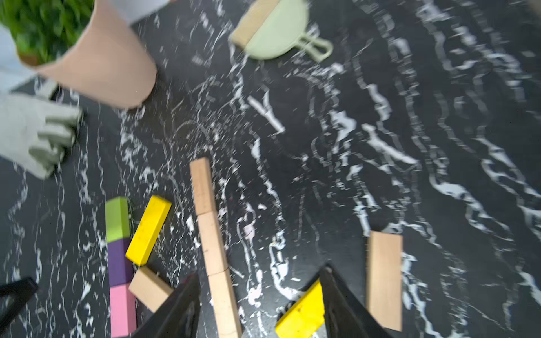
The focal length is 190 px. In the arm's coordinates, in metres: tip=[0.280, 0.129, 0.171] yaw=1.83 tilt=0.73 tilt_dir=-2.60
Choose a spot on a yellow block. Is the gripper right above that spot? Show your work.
Yellow block: at (143, 241)
Going straight down, the gripper lands at: (293, 243)
Gap right in the image ≈ -0.219 m
Gap up in the image ≈ -0.003 m
Image right, in the arm's axes = (cos(yaw), sin(yaw)) = (cos(1.83), sin(1.83)) = (-0.256, 0.967)
Image up, in the arm's axes = (-sin(yaw), cos(yaw)) = (-0.967, -0.256)
Move = gap right · image right + gap up · image up = -0.219 · (-0.256, 0.967) + (-0.003) · (-0.967, -0.256) = (0.059, -0.211) m
Goal = tip + move = (0.280, 0.129) + (0.059, -0.211) = (0.339, -0.082) m
Length of the move = √(0.059² + (-0.211)²) = 0.219 m
Lined up (within 0.02 m)? 0.219 ≥ 0.02, so no
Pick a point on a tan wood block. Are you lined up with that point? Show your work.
Tan wood block: at (384, 269)
Going straight down, the gripper lands at: (293, 243)
Gap right in the image ≈ 0.098 m
Gap up in the image ≈ -0.021 m
Image right, in the arm's axes = (cos(yaw), sin(yaw)) = (cos(1.83), sin(1.83)) = (-0.256, 0.967)
Image up, in the arm's axes = (-sin(yaw), cos(yaw)) = (-0.967, -0.256)
Move = gap right · image right + gap up · image up = 0.098 · (-0.256, 0.967) + (-0.021) · (-0.967, -0.256) = (-0.005, 0.100) m
Goal = tip + move = (0.280, 0.129) + (-0.005, 0.100) = (0.275, 0.229) m
Length of the move = √((-0.005)² + 0.100²) = 0.100 m
Lined up (within 0.02 m)? 0.100 ≥ 0.02, so no
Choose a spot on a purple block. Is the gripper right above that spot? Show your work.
Purple block: at (121, 266)
Going straight down, the gripper lands at: (293, 243)
Gap right in the image ≈ -0.252 m
Gap up in the image ≈ -0.038 m
Image right, in the arm's axes = (cos(yaw), sin(yaw)) = (cos(1.83), sin(1.83)) = (-0.256, 0.967)
Image up, in the arm's axes = (-sin(yaw), cos(yaw)) = (-0.967, -0.256)
Move = gap right · image right + gap up · image up = -0.252 · (-0.256, 0.967) + (-0.038) · (-0.967, -0.256) = (0.101, -0.234) m
Goal = tip + move = (0.280, 0.129) + (0.101, -0.234) = (0.381, -0.105) m
Length of the move = √(0.101² + (-0.234)²) = 0.255 m
Lined up (within 0.02 m)? 0.255 ≥ 0.02, so no
